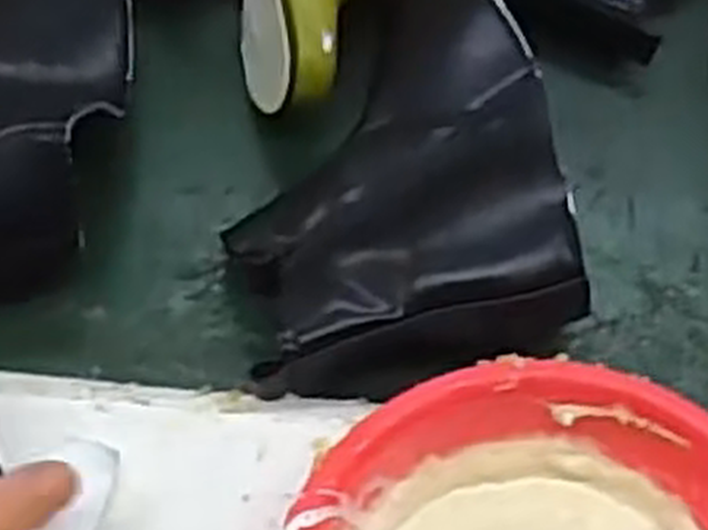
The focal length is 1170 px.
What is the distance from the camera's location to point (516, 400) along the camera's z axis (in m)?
0.435

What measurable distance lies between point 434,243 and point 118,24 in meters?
0.237

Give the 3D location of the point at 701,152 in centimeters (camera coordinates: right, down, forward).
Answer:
(19.2, -6.2, 64.4)

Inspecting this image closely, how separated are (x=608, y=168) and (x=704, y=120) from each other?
0.072 m

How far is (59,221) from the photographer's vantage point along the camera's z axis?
56.5 centimetres

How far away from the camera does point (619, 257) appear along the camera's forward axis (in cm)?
59.9

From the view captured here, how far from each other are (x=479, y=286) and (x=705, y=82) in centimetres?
24.9

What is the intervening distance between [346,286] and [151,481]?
0.386 feet

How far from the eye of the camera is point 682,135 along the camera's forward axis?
2.135ft

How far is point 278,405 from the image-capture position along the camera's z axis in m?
0.507

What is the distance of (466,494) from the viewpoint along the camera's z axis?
1.520 ft

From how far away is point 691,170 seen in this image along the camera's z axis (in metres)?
0.635

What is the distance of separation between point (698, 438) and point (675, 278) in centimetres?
18.0

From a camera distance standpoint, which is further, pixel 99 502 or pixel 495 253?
pixel 495 253

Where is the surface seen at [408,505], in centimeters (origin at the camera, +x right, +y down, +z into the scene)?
(2.1, 9.3, 44.9)

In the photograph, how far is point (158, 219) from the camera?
0.614m

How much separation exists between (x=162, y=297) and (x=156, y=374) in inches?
1.87

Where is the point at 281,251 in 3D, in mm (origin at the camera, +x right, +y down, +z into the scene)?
(-34, -6, 545)

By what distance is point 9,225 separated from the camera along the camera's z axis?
1.816ft
